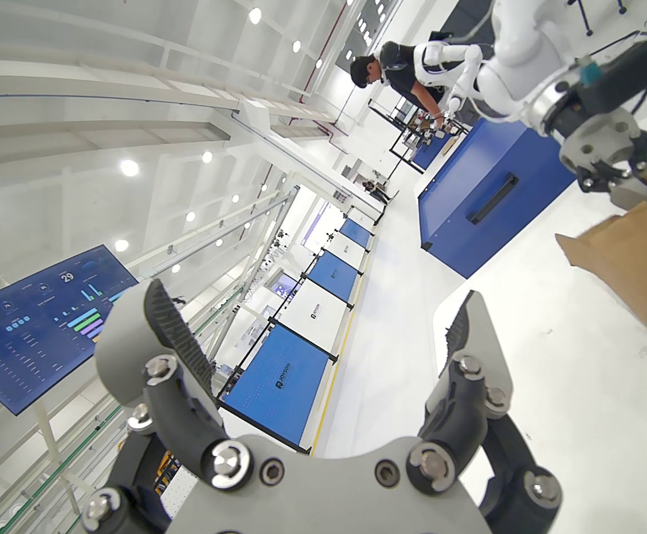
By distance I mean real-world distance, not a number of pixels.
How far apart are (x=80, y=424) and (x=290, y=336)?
5184 mm

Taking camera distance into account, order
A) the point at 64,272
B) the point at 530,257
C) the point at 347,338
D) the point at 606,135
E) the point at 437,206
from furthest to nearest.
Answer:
the point at 347,338
the point at 64,272
the point at 437,206
the point at 530,257
the point at 606,135

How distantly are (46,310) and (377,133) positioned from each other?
7.857 metres

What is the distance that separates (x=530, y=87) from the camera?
1.108 ft

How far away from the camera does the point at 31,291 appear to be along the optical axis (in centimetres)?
233.1

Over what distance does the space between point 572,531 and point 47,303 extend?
353.6cm

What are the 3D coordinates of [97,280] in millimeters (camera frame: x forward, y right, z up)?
(2754, -2336, -130)

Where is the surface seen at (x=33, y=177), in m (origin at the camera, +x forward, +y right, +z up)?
(3.011, -3.354, 1.049)

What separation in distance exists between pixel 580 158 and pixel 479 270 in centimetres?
41.4

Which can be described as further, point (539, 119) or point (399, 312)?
point (399, 312)

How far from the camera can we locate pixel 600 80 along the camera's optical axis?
21.1cm

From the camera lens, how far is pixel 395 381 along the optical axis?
215.2 cm

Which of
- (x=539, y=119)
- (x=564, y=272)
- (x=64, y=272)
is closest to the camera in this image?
(x=539, y=119)

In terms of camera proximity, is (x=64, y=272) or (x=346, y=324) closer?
(x=64, y=272)

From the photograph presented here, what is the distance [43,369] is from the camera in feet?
7.012

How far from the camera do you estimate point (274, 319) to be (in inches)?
154.32

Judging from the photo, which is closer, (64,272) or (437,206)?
(437,206)

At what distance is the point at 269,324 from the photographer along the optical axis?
381.2cm

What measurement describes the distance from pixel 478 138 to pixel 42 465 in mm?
8317

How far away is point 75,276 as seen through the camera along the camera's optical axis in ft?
8.618

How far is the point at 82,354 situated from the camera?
2.395 m

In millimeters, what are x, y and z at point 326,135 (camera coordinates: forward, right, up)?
(8172, 93, 3853)

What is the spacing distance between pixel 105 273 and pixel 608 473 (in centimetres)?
367.0
